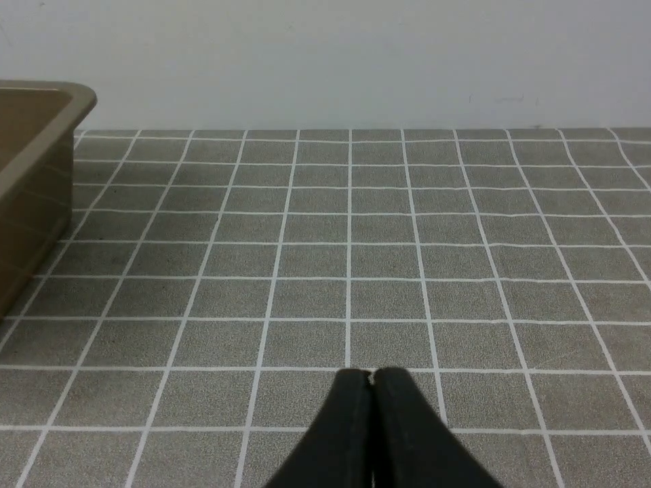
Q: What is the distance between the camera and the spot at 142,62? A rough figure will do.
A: 0.56 metres
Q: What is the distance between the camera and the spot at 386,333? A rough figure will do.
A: 0.35 metres
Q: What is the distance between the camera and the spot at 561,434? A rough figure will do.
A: 0.29 metres
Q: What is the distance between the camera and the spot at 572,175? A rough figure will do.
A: 0.49 metres
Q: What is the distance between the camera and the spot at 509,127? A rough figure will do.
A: 0.58 metres
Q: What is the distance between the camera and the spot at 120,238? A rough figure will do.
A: 0.43 metres
